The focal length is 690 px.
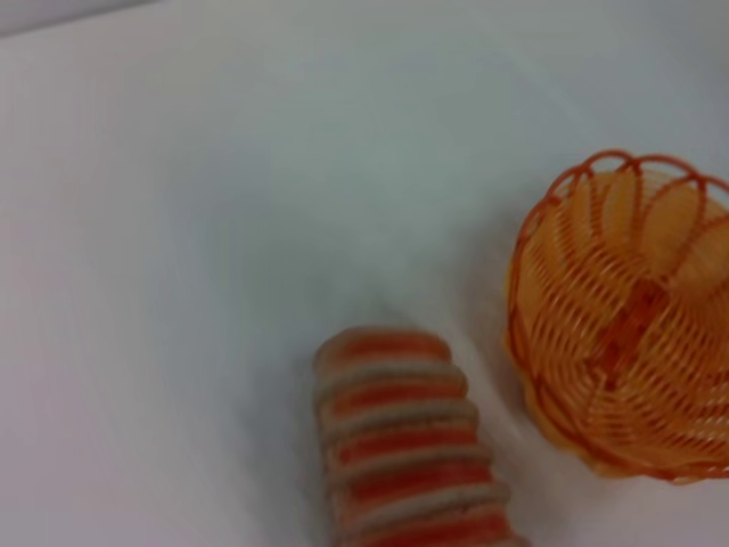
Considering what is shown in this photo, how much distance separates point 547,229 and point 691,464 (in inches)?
4.25

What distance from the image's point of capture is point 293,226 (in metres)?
0.314

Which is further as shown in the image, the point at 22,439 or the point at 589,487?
the point at 589,487

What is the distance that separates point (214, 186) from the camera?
313 millimetres

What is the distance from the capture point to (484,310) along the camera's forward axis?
320 mm

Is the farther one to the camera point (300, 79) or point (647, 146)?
point (647, 146)

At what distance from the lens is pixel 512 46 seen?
0.447m

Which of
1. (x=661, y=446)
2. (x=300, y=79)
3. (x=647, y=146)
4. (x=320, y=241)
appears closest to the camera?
(x=661, y=446)

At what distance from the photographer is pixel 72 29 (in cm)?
34.1

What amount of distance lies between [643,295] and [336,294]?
0.147 meters

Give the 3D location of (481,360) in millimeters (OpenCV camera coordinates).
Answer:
(54, 37, 304)

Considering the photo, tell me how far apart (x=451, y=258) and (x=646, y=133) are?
188 mm

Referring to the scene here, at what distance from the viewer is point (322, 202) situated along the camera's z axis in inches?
12.89

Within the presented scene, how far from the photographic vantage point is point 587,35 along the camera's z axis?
481mm

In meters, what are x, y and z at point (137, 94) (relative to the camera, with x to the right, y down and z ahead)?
(-0.104, -0.086, 0.330)

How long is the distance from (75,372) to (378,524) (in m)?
0.119

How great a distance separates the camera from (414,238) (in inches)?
13.06

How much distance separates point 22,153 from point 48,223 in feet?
0.125

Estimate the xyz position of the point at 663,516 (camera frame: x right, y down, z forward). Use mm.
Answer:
(126, 98, 287)

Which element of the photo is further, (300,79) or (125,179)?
(300,79)

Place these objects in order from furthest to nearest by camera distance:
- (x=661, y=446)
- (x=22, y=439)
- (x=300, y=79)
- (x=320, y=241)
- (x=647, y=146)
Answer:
(x=647, y=146) → (x=300, y=79) → (x=320, y=241) → (x=661, y=446) → (x=22, y=439)

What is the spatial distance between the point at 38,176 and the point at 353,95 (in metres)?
0.166

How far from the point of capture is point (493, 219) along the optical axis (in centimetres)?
35.5
